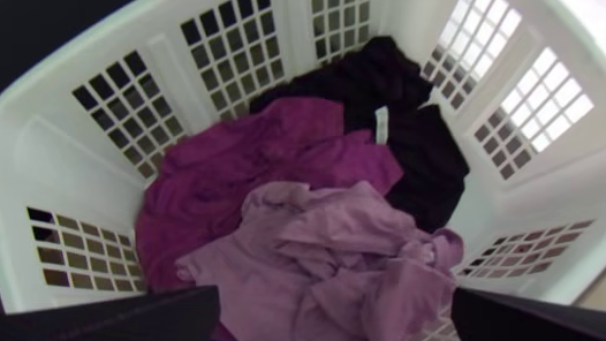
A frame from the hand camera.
(1) Of point column 561, row 146 and point column 589, row 230, which lies nearer to the camera?
Solution: point column 589, row 230
(2) please estimate depth for the pale pink garment @ column 304, row 245
Use m.
Solution: about 0.402 m
(3) So how far away from us is point column 354, row 330 in this picture in m?
Solution: about 0.352 m
(4) how far away is point column 574, row 29 from the camera in this shot
Use m.
Solution: about 0.297 m
